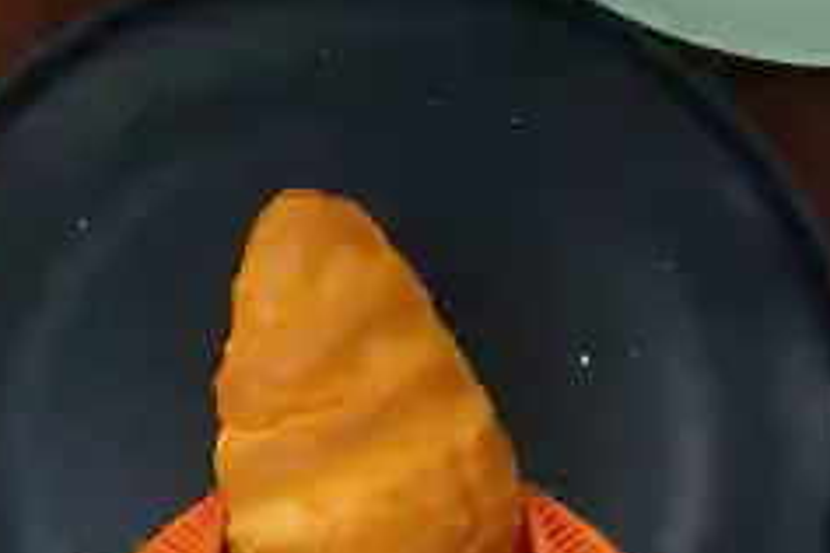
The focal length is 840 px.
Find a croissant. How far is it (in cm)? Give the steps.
Position in the image: (362, 502)
Edge pixels: (215, 488), (527, 488)
Size in the image = 527 − 215 = 312 px
Real size ≈ 6.4 cm
Depth = focal length × real size / size in the image = 840 × 6.4 / 312 = 17.2 cm
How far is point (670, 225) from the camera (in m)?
0.196
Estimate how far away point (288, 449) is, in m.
0.164
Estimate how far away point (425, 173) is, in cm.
19.9
